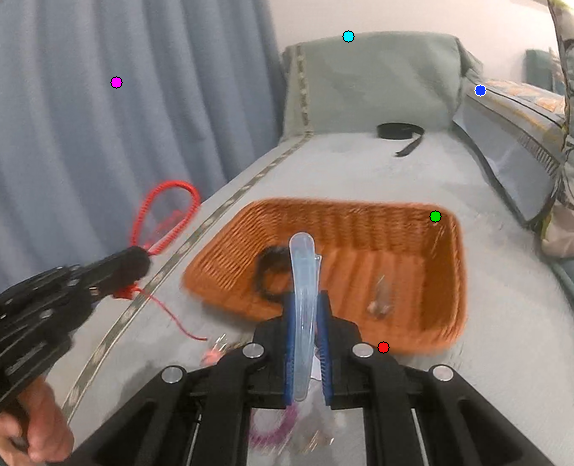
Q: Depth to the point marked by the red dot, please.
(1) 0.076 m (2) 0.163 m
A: 2
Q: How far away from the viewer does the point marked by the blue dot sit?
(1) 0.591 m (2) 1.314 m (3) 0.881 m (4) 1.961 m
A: 1
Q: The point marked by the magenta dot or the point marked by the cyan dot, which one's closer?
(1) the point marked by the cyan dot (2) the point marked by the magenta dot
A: 2
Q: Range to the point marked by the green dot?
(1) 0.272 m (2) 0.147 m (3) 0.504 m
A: 1
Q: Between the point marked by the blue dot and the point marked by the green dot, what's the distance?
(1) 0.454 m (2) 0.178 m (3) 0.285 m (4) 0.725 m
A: 4
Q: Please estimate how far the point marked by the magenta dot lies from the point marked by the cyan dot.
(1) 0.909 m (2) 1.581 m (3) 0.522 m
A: 1
